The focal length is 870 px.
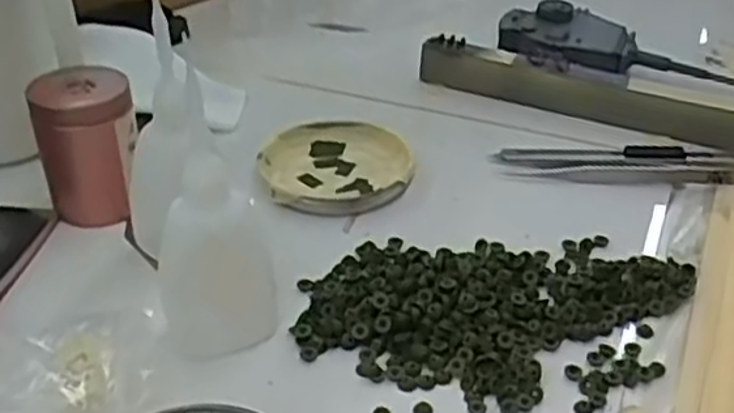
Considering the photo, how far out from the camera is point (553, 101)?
0.522 meters

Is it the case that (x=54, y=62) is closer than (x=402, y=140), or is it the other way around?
(x=54, y=62)

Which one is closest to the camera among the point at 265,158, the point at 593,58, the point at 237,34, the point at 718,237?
the point at 718,237

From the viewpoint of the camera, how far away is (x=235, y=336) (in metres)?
0.347

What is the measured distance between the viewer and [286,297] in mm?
378

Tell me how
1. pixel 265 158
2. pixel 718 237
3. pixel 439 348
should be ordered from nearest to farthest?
1. pixel 439 348
2. pixel 718 237
3. pixel 265 158

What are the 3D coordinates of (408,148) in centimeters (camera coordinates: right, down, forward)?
(2.2, -3.1, 46.9)

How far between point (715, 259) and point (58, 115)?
0.304 metres

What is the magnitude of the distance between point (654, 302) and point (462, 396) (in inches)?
4.03

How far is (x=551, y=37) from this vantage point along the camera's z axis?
0.550m

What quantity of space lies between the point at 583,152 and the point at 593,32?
4.65 inches

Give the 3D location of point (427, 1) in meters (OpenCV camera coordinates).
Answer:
(0.047, -0.157, 0.669)

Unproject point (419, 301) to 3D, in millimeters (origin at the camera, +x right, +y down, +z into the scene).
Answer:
(22, 39, 354)

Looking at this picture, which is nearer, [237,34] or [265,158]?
[265,158]

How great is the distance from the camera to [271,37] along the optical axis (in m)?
0.615

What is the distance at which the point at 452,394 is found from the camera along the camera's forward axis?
0.329 meters

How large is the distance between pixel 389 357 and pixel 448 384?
27 mm

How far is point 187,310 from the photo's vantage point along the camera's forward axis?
34.2 cm

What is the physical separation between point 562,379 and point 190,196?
0.159 metres

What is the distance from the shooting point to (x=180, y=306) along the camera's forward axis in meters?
0.342

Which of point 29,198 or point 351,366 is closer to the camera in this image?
point 351,366

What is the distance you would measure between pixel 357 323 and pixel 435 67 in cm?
24.0

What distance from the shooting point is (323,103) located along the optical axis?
1.726ft
